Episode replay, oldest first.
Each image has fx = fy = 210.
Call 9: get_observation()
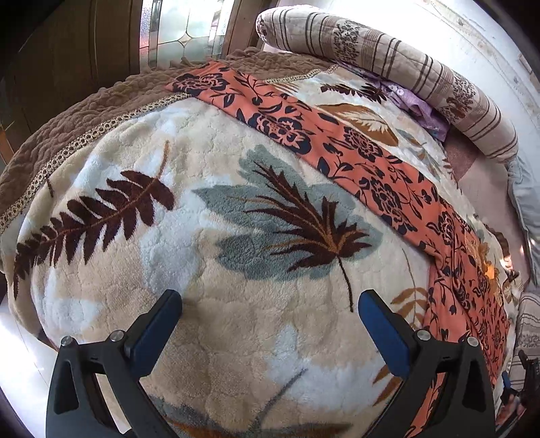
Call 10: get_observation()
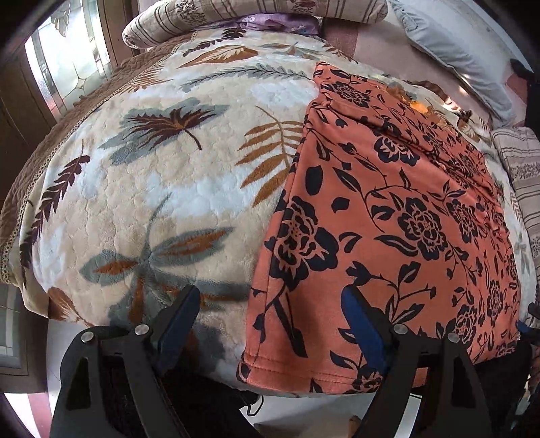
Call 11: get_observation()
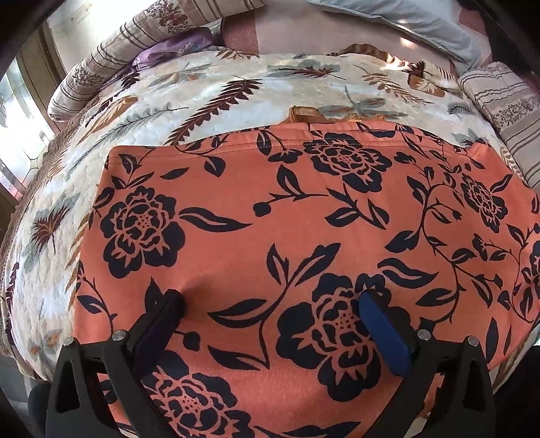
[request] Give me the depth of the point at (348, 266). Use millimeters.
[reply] Estimated at 109 mm.
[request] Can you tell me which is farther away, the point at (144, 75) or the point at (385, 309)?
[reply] I'd go with the point at (144, 75).
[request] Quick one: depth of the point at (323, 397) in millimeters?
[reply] The depth is 73 mm.
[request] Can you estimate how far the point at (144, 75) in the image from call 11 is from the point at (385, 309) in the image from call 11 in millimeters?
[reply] They're about 650 mm apart.
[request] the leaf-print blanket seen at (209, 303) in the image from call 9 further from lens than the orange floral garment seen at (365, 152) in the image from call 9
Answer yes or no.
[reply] No
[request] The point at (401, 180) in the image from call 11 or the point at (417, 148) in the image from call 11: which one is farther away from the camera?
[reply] Probably the point at (417, 148) in the image from call 11.
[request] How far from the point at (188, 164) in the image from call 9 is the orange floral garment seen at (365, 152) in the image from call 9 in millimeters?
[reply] Just about 221 mm.
